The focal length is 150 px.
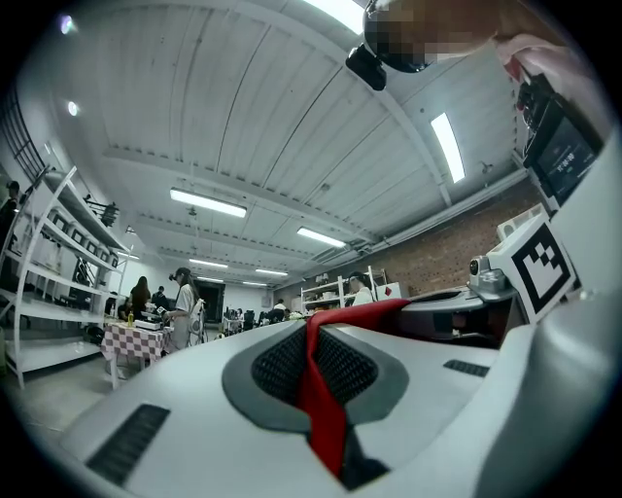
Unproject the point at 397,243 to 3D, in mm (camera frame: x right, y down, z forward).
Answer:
(2241, -52, 3405)

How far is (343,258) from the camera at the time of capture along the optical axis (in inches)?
174.54

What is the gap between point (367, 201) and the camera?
8.702 feet

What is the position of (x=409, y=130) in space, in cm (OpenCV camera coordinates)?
(117.2, -135.6, 125.7)

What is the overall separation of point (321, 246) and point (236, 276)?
3.544 meters

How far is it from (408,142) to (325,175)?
1301 mm

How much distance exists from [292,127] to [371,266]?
146.20 inches

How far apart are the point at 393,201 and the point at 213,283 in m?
6.714

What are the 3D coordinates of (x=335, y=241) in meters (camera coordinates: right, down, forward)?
(0.577, -0.090, 3.254)

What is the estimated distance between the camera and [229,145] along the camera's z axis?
1.524m

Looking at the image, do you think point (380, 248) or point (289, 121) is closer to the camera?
point (289, 121)

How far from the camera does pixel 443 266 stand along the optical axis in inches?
95.17

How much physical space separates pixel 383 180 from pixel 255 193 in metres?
2.102

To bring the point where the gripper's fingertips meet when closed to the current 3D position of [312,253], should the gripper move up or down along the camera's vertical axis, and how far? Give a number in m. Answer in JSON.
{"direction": "down", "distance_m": 0.204}

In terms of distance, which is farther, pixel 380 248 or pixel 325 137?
pixel 380 248

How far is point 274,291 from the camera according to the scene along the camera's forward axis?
6.263 m

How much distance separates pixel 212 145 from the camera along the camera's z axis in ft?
4.826

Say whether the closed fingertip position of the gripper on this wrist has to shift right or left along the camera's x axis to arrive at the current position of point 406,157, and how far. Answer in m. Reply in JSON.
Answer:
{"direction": "right", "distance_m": 1.420}

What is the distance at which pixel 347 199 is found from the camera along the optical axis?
2.615m

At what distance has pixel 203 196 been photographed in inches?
71.15

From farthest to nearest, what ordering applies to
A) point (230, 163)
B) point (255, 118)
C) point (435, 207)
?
point (435, 207) → point (230, 163) → point (255, 118)

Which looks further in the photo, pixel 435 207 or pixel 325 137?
pixel 435 207

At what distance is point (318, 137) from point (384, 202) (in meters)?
1.835

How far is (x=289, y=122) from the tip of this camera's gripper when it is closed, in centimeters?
194.7

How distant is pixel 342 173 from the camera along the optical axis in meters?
2.080

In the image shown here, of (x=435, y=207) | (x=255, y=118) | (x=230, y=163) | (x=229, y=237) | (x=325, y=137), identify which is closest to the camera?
(x=255, y=118)

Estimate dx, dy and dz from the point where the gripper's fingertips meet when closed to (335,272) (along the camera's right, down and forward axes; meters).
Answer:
(0.885, 0.896, 4.890)
